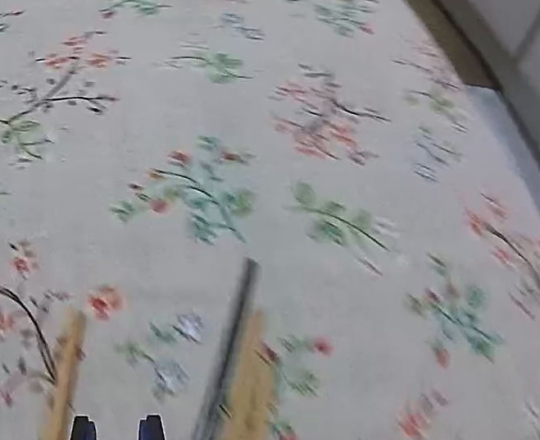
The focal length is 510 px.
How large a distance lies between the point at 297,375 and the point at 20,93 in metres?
0.158

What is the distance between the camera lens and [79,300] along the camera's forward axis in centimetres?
15.1

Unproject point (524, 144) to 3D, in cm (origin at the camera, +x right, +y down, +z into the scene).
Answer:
(44.0, -14.2, 77.6)

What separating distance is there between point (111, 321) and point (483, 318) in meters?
0.138

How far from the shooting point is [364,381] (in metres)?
0.159

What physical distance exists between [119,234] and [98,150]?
38 mm

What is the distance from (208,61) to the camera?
22.2cm

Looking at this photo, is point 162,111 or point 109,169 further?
point 162,111

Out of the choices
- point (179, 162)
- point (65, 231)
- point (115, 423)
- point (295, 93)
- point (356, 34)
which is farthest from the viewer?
point (356, 34)

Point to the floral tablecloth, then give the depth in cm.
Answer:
[44,97], 19.4 cm

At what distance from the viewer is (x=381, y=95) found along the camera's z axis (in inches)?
9.21

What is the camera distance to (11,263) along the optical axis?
153mm

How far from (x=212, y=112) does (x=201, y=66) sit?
0.030 m

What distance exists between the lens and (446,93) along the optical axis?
0.816 ft

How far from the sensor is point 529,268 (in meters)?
0.201

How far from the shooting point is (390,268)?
18.4cm

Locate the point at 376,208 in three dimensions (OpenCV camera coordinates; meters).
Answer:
(0.042, -0.006, 0.197)

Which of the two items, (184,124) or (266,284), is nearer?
(266,284)
